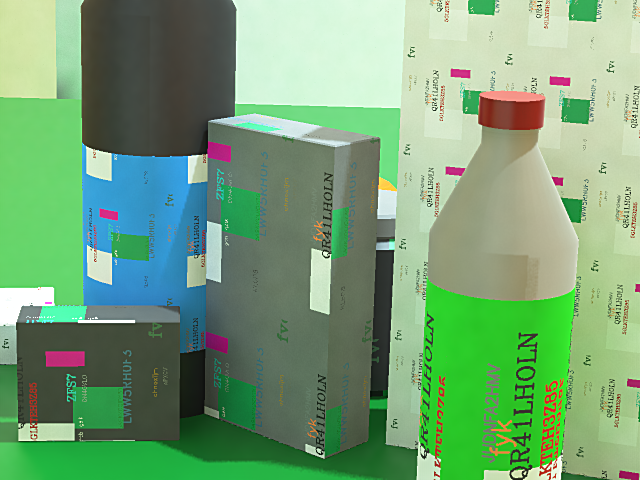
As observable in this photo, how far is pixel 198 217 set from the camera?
84.7cm

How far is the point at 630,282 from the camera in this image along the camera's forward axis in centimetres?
77.5

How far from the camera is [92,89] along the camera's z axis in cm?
83.6

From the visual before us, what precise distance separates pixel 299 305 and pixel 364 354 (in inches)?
1.89

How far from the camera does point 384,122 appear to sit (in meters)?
1.843

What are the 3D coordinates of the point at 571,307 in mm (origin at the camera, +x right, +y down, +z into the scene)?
(116, 31, 695)

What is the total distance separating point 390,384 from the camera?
832mm

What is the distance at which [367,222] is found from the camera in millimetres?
807

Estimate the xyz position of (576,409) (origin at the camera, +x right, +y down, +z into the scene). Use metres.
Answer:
(0.137, 0.090, 0.800)

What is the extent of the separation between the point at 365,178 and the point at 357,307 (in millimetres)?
71

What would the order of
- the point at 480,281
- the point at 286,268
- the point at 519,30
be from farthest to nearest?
the point at 286,268
the point at 519,30
the point at 480,281

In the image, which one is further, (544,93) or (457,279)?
(544,93)

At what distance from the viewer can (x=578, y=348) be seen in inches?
31.19

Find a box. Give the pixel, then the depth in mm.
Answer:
(98, 373), 824 mm

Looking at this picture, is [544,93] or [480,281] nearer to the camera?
[480,281]

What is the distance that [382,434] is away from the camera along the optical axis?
85.7 centimetres

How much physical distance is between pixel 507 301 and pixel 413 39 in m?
0.175

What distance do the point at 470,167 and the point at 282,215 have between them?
5.93 inches
